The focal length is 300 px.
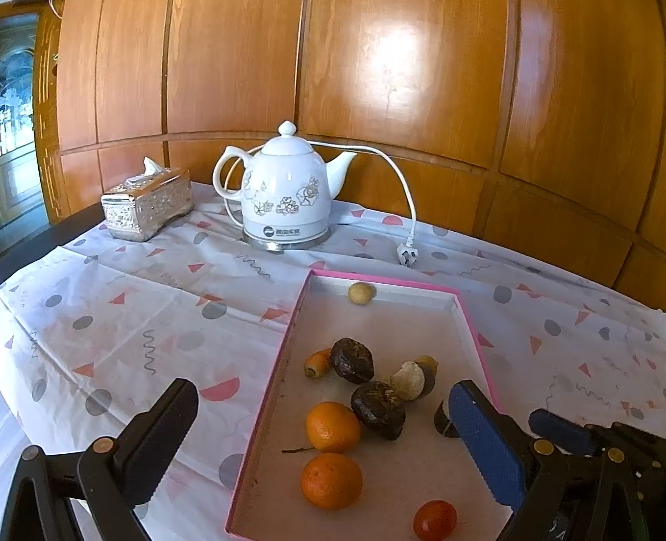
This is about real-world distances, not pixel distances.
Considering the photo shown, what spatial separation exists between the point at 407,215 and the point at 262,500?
0.526 meters

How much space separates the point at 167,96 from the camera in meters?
0.584

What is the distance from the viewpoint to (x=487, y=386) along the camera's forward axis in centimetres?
22.8

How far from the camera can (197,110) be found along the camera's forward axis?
587mm

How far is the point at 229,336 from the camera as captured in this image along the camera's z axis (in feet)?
0.970

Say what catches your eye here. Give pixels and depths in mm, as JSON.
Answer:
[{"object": "small red fruit", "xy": [434, 520], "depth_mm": 130}, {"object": "tablecloth", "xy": [130, 313], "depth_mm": 307}, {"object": "pink tray", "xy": [272, 394], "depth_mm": 219}]

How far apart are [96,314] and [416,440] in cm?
39.2

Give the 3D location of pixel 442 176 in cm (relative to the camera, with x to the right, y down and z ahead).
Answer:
(20.3, -17.7, 51.5)

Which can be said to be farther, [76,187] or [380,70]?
[76,187]

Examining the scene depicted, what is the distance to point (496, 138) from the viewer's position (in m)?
0.447

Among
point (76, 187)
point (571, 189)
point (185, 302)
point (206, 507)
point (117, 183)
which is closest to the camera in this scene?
point (206, 507)

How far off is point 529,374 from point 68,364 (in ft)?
1.698

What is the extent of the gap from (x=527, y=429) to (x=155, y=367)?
1.202ft

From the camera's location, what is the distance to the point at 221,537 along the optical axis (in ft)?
0.415

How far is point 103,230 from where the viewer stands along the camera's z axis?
510mm

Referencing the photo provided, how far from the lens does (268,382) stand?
0.214 m

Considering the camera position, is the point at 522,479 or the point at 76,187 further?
the point at 76,187

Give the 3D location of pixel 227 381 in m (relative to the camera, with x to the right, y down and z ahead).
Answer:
(-0.094, 0.099, 0.245)
